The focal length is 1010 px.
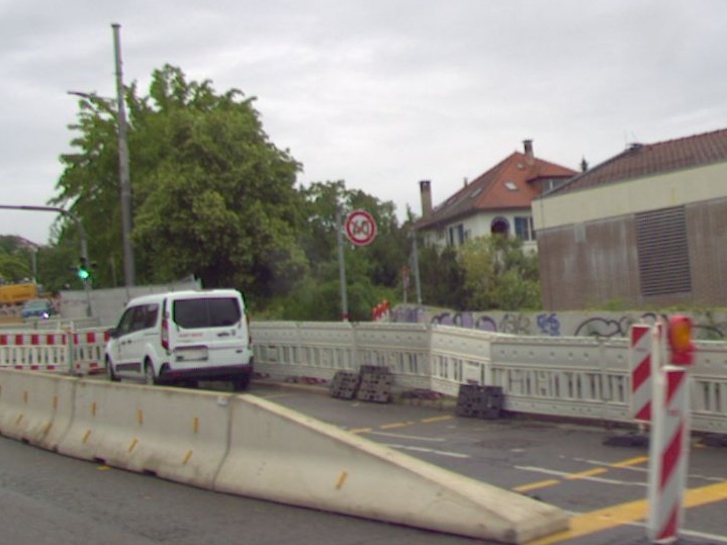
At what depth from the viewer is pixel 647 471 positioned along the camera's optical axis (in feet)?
29.8

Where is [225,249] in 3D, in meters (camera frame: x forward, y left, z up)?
(32.37, 4.20, 0.68)

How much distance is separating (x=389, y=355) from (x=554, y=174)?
52847mm

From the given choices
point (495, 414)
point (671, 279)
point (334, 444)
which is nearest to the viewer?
point (334, 444)

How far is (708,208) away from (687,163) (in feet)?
9.28

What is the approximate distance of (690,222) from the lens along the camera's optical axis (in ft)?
77.7

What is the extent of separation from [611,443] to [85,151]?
140 ft

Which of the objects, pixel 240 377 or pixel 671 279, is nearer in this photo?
pixel 240 377

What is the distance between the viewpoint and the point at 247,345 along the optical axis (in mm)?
18624

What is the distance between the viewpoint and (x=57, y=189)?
1848 inches

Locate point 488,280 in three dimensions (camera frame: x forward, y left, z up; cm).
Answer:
(5256, -665, -40)

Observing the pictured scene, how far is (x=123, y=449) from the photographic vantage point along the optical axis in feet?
34.8

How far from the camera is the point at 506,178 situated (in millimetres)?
68075

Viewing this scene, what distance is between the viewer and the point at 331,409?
51.9 feet

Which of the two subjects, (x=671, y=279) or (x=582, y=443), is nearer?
(x=582, y=443)

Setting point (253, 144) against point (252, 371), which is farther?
point (253, 144)

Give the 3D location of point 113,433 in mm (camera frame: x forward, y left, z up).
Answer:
(10967, 2588, -1658)

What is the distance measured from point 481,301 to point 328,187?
2290 cm

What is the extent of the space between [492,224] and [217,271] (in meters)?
29.9

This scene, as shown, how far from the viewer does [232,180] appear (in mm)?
33209

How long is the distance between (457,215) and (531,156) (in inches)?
305

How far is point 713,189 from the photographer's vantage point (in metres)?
23.2

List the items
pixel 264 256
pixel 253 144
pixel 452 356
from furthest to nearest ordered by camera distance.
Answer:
pixel 253 144
pixel 264 256
pixel 452 356
